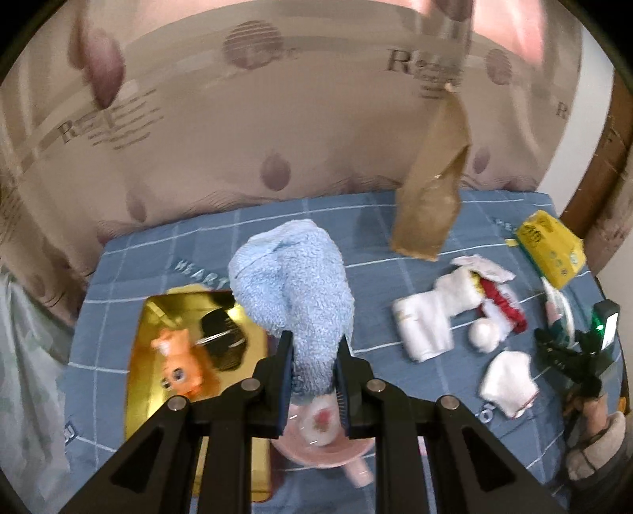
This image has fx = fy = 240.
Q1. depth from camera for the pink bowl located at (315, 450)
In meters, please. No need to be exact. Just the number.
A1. 0.17

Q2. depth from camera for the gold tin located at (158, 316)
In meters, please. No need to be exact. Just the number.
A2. 0.29

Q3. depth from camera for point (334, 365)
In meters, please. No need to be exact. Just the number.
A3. 0.10

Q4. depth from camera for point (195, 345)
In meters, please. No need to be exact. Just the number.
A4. 0.27

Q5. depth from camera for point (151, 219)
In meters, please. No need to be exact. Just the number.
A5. 0.40

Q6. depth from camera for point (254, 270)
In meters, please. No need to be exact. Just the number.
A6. 0.14

